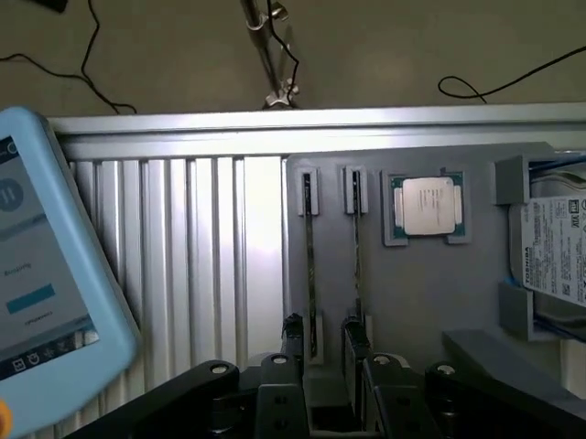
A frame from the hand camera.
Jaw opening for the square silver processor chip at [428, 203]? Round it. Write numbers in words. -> five centimetres
